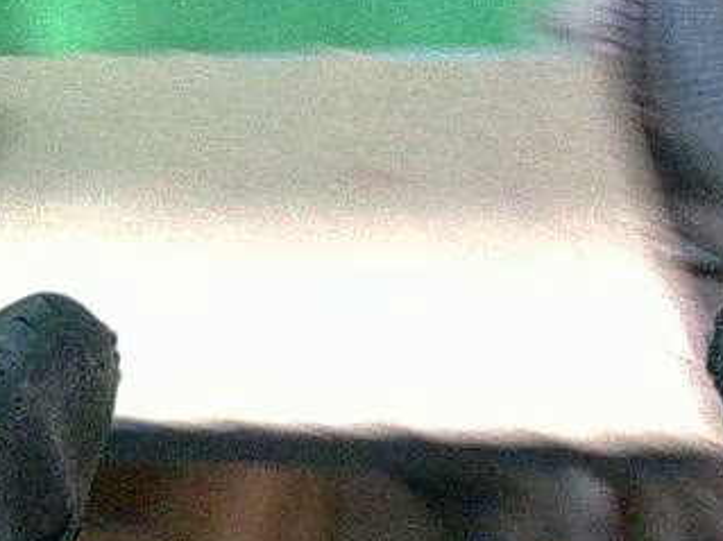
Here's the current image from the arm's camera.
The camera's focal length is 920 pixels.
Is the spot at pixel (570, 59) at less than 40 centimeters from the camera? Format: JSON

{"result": false}

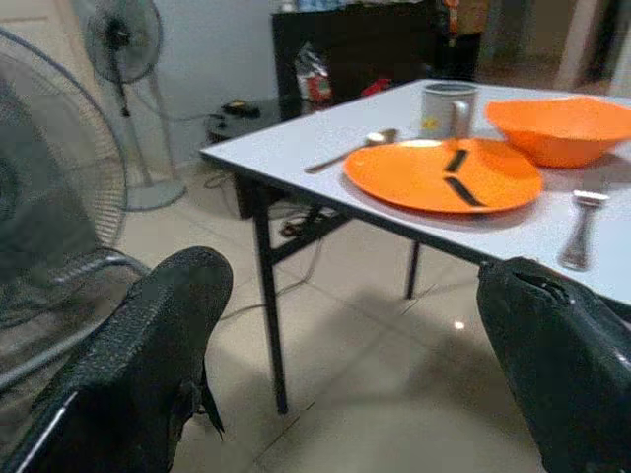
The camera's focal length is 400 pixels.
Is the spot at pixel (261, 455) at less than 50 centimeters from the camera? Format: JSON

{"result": false}

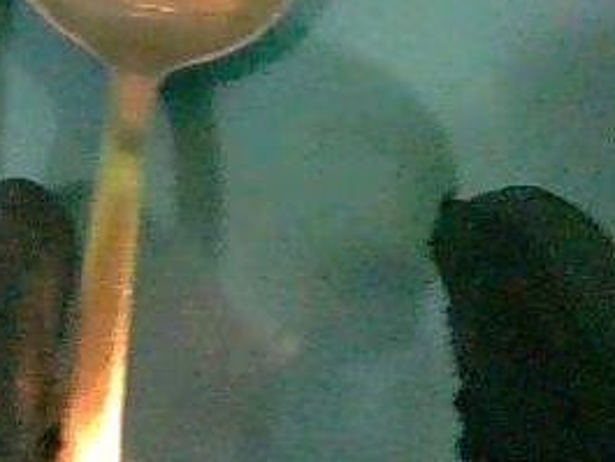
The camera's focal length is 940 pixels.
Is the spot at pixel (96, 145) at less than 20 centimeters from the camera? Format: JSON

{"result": true}

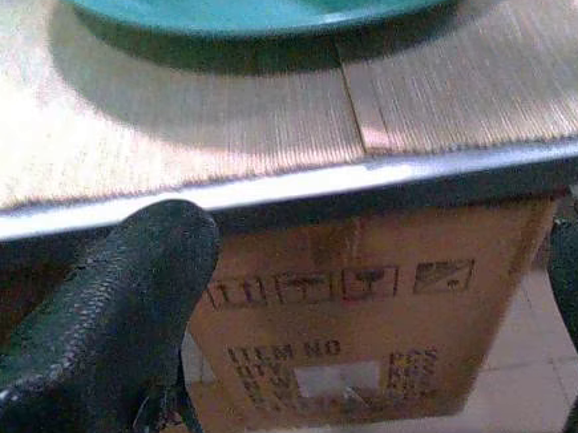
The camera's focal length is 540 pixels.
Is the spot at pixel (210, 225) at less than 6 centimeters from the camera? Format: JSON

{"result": false}

